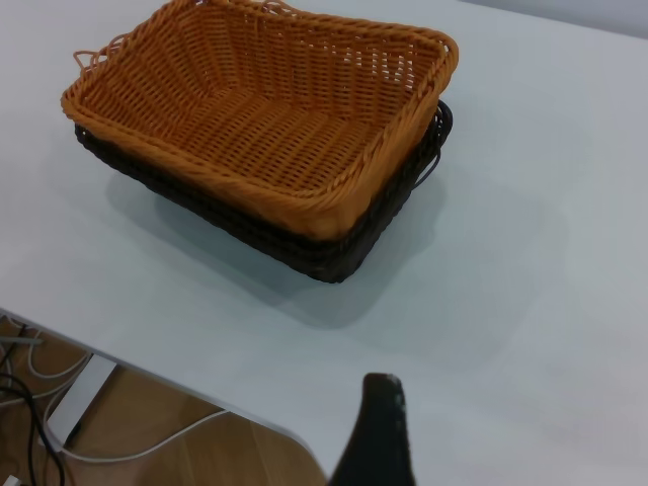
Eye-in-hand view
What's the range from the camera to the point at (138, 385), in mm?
I'd estimate 1469 mm.
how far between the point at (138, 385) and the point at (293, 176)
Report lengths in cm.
Estimated: 109.0 cm.
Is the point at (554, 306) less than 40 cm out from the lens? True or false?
False
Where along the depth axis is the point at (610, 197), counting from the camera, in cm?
58.4 cm, roughly.
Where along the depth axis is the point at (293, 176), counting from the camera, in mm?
Its depth is about 533 mm.
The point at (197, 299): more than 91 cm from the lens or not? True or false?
False
